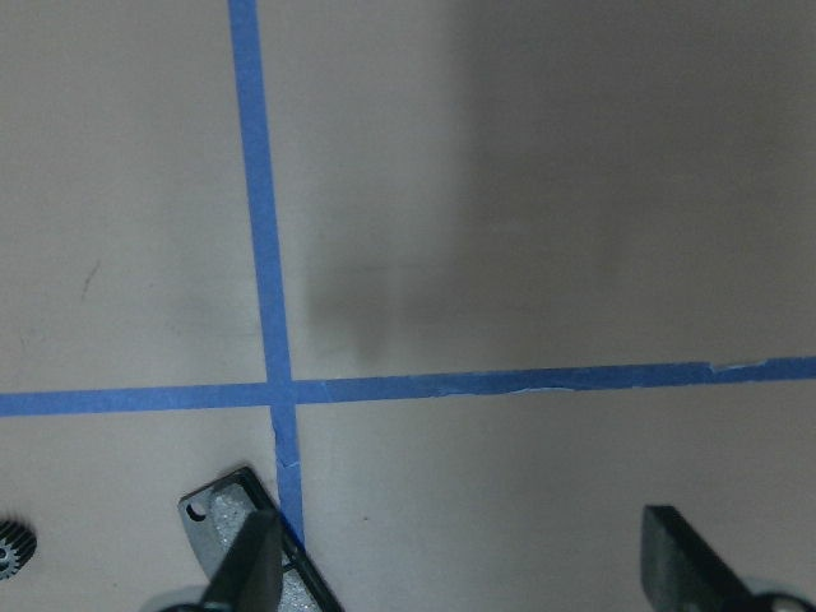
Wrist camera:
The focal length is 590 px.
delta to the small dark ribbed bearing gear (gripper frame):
17.7 centimeters left, then 5.0 centimeters down, then 7.9 centimeters forward
